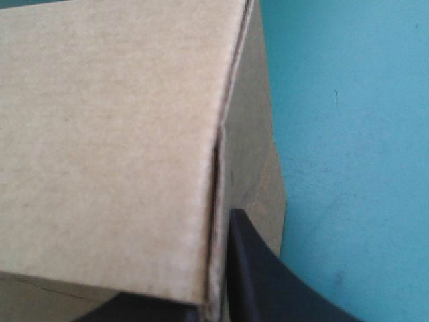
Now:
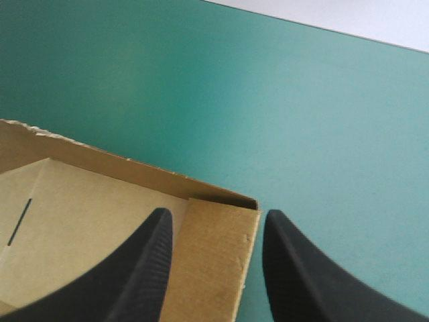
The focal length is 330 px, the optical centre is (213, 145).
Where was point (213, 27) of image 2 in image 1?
out of view
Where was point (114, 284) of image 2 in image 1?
on the gripper
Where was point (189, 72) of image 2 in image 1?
out of view
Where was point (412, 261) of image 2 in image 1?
[400, 161]
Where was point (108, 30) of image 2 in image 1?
out of view
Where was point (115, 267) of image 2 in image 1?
on the gripper
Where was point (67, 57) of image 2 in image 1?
out of view
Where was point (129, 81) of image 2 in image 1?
out of view
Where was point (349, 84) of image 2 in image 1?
out of view
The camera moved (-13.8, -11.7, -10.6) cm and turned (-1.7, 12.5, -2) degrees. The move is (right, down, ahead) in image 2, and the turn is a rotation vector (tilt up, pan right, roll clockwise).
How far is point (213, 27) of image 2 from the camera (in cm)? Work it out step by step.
Same point in image 1: out of view, so can't triangulate
Estimated depth ~ 48.3 cm
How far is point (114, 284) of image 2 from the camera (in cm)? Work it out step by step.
Same point in image 1: it moves with the camera, so can't triangulate
Estimated depth ~ 7.2 cm
